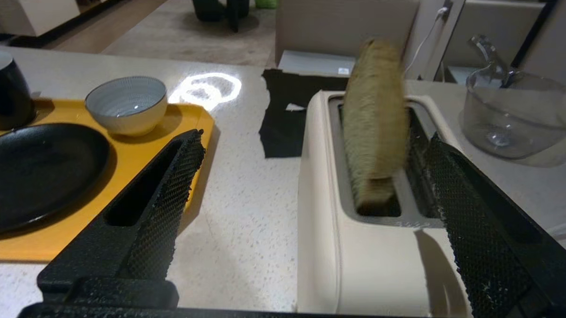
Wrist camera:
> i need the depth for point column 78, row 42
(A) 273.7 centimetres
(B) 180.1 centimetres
(A) 273.7 centimetres
